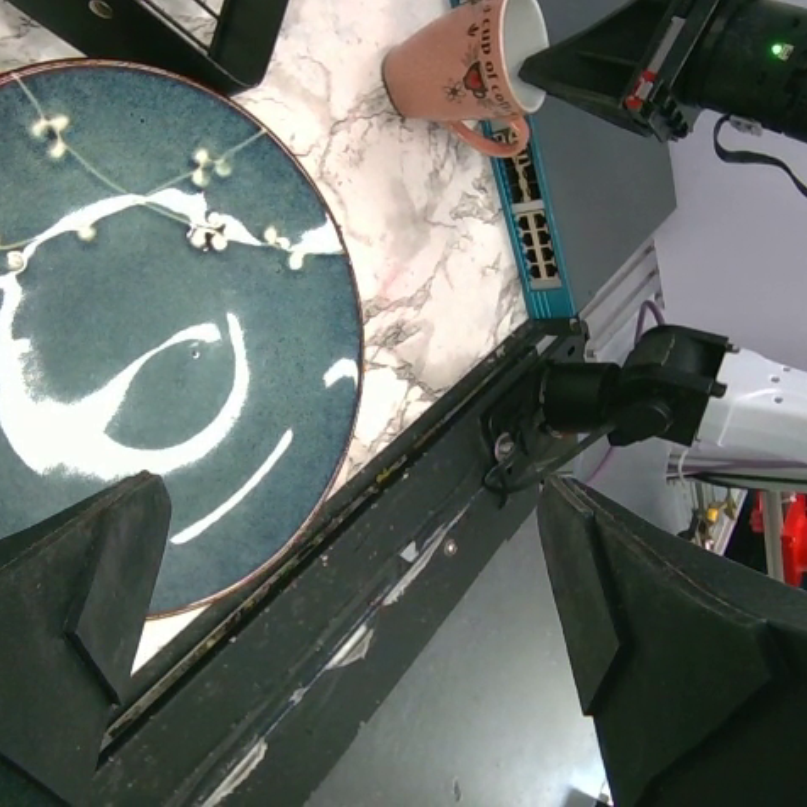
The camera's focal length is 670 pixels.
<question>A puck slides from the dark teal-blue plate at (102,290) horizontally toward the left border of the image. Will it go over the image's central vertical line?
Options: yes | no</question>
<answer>no</answer>
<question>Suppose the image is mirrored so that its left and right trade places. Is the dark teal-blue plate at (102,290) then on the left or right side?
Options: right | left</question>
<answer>right</answer>
